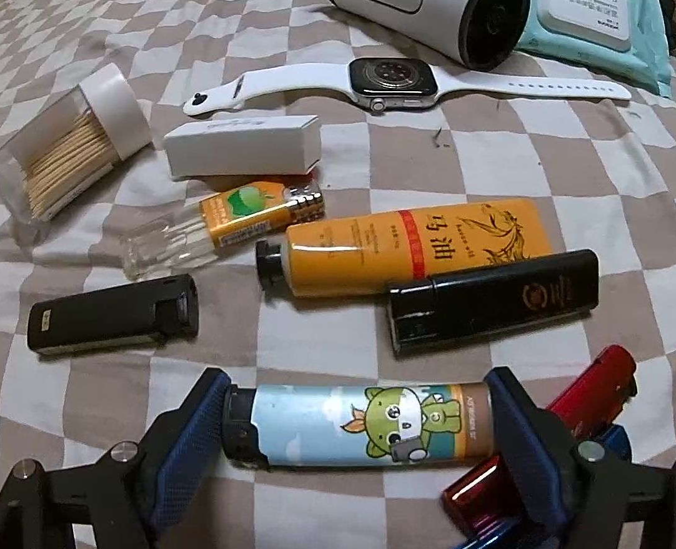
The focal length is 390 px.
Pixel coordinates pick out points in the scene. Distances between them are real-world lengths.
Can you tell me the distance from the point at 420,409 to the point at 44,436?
14.0 centimetres

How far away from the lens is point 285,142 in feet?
0.440

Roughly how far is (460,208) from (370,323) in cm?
5.4

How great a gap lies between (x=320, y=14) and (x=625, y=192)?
0.225 m

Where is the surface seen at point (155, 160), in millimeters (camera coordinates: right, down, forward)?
(-89, -55, 166)

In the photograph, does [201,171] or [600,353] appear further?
[201,171]

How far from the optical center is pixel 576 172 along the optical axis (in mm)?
150

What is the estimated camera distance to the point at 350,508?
0.100 metres

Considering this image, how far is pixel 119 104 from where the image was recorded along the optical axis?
14.0cm

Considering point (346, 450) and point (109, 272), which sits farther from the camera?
point (109, 272)

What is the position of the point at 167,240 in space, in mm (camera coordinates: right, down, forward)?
(-65, -13, 136)

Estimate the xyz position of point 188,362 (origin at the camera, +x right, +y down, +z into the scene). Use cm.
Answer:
(-5.1, 3.0, 12.2)

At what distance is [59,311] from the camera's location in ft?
0.397

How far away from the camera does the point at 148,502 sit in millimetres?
63

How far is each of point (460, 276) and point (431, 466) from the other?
60 millimetres

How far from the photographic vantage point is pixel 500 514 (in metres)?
0.088

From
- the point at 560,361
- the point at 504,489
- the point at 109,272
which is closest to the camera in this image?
the point at 504,489

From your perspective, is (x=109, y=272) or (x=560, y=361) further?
(x=109, y=272)

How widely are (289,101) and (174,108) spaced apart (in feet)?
0.220

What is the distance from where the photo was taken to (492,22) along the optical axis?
17.5 cm

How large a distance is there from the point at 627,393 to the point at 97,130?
0.817 feet

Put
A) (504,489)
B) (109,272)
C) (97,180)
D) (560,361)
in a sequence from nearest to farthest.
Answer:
1. (504,489)
2. (560,361)
3. (109,272)
4. (97,180)

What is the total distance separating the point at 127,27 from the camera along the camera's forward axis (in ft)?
0.803
